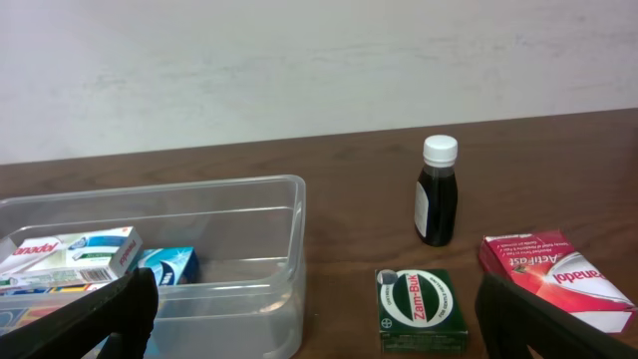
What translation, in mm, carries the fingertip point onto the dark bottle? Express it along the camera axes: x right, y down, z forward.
(115, -10, 217)
